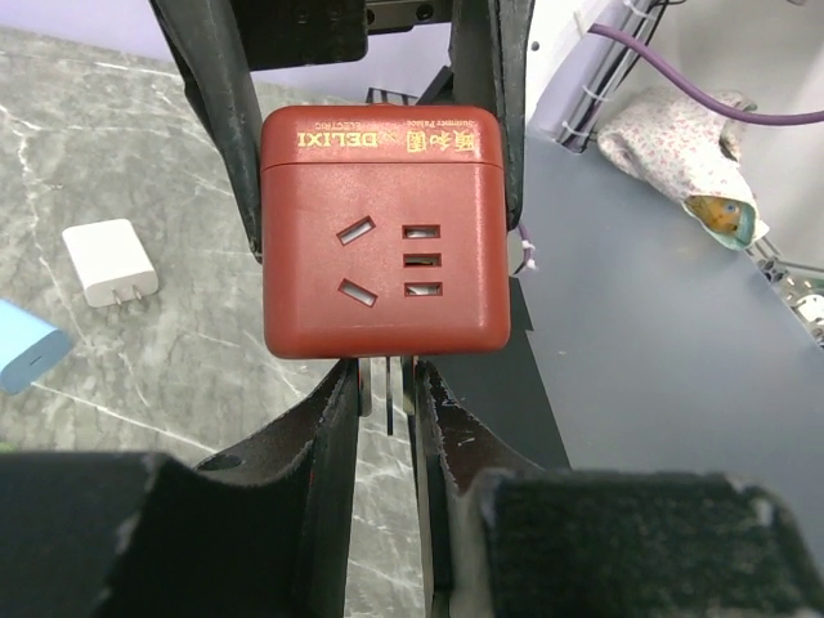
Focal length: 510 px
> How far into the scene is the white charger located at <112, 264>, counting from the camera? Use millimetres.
roughly 345 millimetres
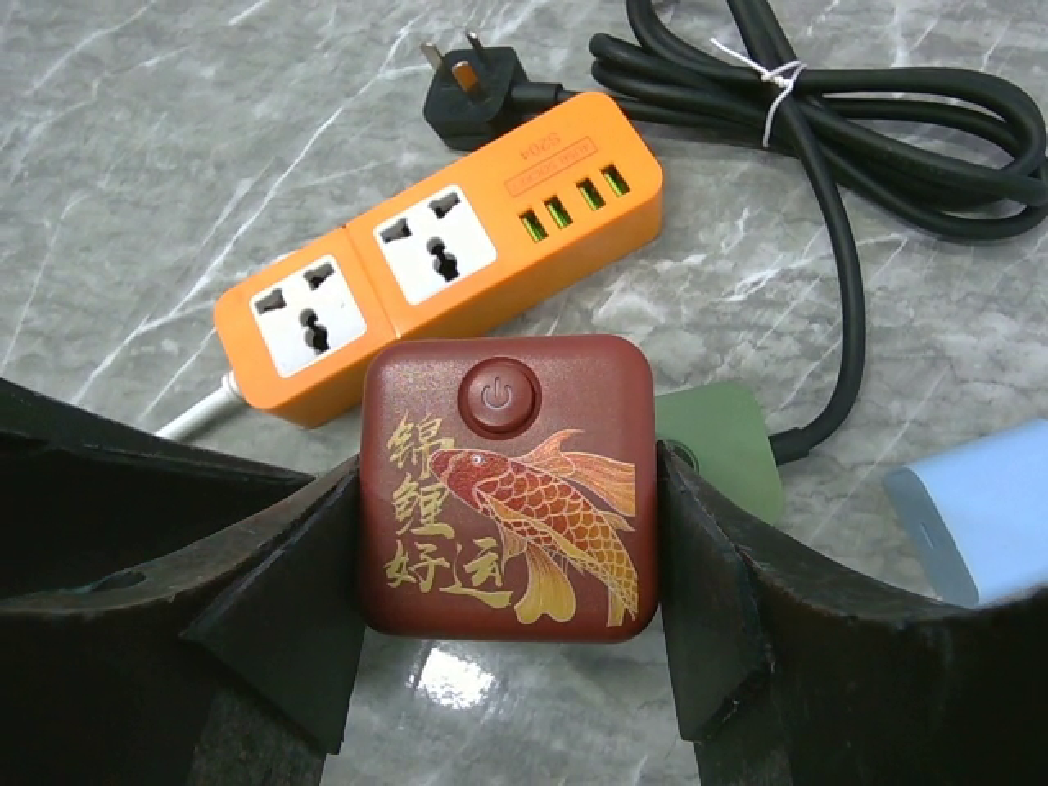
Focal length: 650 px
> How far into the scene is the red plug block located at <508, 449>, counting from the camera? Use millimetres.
roughly 119 millimetres
